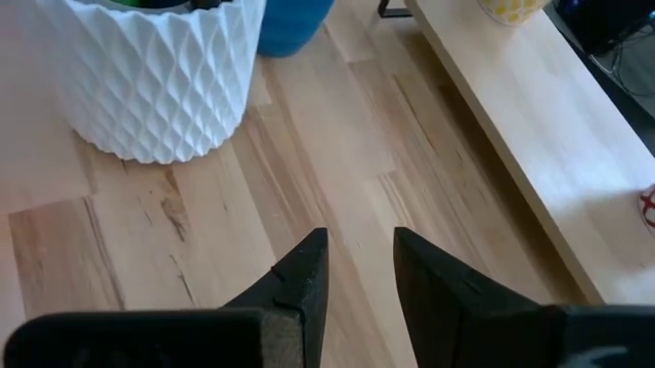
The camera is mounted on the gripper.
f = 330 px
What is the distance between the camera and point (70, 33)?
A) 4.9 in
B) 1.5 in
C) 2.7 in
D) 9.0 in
A
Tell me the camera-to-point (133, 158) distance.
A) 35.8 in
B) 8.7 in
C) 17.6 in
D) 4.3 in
B
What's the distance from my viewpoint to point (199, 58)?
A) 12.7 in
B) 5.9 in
B
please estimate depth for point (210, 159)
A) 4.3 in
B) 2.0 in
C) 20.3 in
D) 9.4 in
D
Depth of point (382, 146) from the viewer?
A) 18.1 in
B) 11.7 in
B
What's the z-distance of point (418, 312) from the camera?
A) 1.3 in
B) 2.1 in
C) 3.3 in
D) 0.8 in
C
